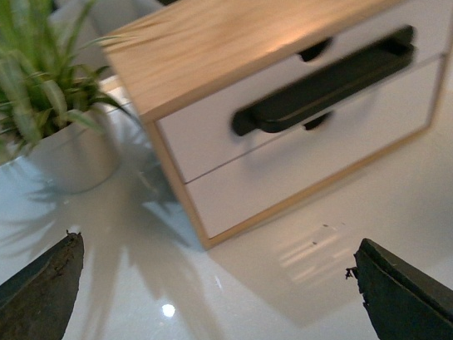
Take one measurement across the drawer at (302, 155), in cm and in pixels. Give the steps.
Real span ≈ 33.0 cm
Edge pixels: (197, 210), (436, 86)
Apparent span = sqrt((436 - 197)^2 + (210 - 86)^2) = 269 px
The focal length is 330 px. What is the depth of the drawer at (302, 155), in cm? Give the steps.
Depth = focal length * real span / apparent span = 330 * 33.0 / 269 = 40.5 cm
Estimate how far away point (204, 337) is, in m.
0.349
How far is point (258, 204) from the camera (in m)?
0.405
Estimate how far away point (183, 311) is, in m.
0.377
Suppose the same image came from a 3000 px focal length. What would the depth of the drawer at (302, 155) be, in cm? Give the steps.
Depth = focal length * real span / apparent span = 3000 * 33.0 / 269 = 368.0 cm
